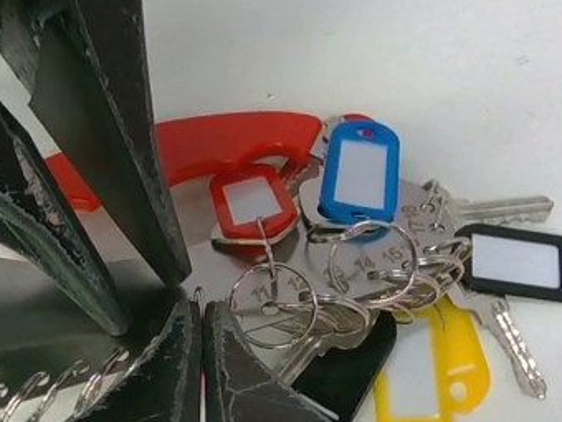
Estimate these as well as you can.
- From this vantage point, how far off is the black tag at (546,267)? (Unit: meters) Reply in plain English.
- Seen from the camera, the black tag at (546,267) lies at a depth of 0.206 m.
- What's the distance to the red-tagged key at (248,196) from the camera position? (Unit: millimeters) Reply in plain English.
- The red-tagged key at (248,196) sits 185 mm from the camera.
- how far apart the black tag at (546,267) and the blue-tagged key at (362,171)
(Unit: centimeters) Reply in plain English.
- The direct distance between the black tag at (546,267) and the blue-tagged key at (362,171) works out to 7.2 cm.
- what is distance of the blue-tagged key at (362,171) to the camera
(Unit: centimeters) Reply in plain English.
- The estimated depth of the blue-tagged key at (362,171) from the camera is 18.9 cm.
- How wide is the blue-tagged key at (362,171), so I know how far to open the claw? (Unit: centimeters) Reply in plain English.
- The blue-tagged key at (362,171) measures 2.1 cm across.
